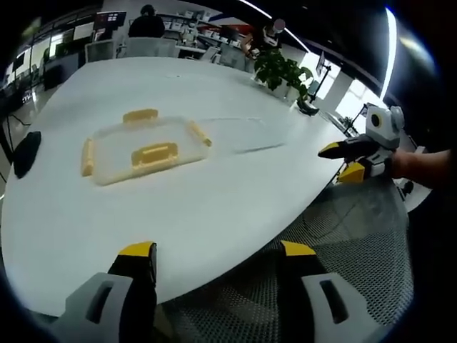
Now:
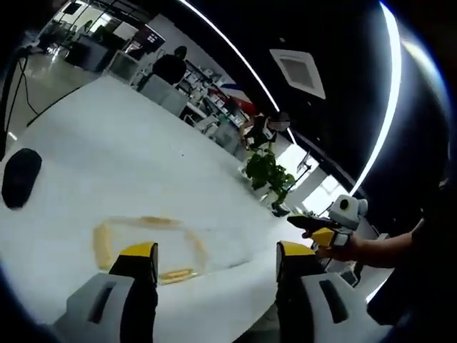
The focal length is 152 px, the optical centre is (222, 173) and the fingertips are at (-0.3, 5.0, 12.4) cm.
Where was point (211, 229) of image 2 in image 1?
[217, 119]
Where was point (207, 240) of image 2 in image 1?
[212, 128]
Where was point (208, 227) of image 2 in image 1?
[213, 118]
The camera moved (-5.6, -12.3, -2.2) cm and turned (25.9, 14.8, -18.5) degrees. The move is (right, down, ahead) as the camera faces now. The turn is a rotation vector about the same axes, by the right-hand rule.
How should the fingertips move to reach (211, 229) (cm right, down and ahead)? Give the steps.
Match in image 1: (217, 119)
Lens distortion: too large to triangulate
Estimated depth ≈ 36.5 cm
Right of the camera ≈ -2.8 cm
Down from the camera ≈ 14.4 cm
Offset = (right, down, depth) - fingertips = (-2.8, 14.4, 36.5) - (-0.3, 5.0, 12.4) = (-2.5, 9.4, 24.1) cm
Between the fingers? no
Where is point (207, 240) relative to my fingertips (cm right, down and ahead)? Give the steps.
Match in image 1: (212, 128)
Lens distortion: too large to triangulate
Estimated depth ≈ 32.0 cm
Right of the camera ≈ -3.5 cm
Down from the camera ≈ 15.3 cm
Offset = (right, down, depth) - fingertips = (-3.5, 15.3, 32.0) - (-0.3, 5.0, 12.4) = (-3.2, 10.3, 19.6) cm
Between the fingers? no
